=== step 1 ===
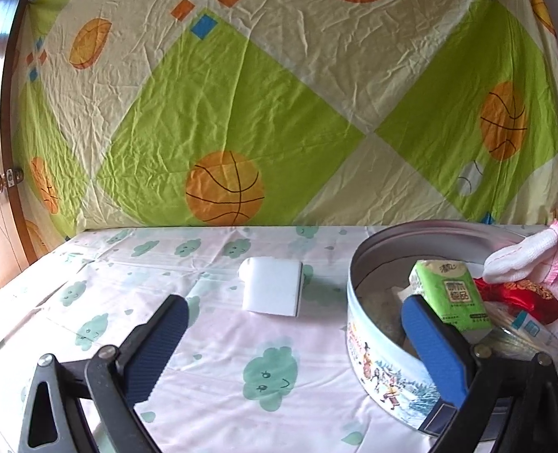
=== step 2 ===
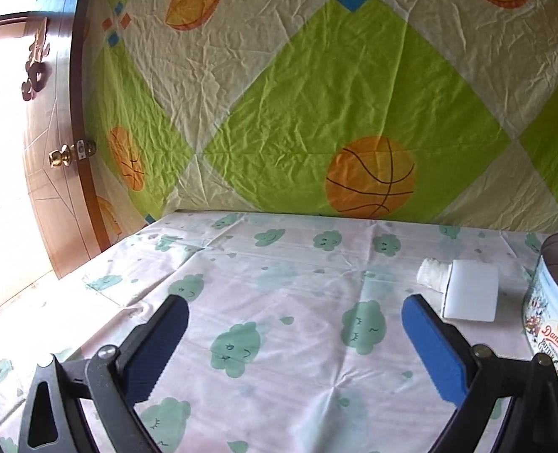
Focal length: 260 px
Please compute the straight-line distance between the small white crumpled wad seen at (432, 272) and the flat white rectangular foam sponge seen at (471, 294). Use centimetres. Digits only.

6.1

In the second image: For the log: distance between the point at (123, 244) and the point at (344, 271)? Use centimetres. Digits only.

40.6

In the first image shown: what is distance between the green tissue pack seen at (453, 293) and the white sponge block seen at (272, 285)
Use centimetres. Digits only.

16.5

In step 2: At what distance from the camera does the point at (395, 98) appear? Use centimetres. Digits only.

31.1

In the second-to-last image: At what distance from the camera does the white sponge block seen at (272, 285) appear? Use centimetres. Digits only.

25.0

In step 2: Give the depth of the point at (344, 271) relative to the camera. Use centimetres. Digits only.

31.1

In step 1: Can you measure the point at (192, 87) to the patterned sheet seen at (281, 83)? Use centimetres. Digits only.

15.0

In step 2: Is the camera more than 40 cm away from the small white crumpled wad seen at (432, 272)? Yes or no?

no

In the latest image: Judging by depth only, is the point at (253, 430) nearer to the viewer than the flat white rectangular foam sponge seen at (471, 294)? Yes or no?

yes

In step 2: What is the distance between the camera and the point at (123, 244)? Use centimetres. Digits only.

43.8

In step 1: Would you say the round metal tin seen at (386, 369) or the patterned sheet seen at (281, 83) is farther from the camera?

patterned sheet

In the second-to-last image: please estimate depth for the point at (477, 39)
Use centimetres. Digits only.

26.5

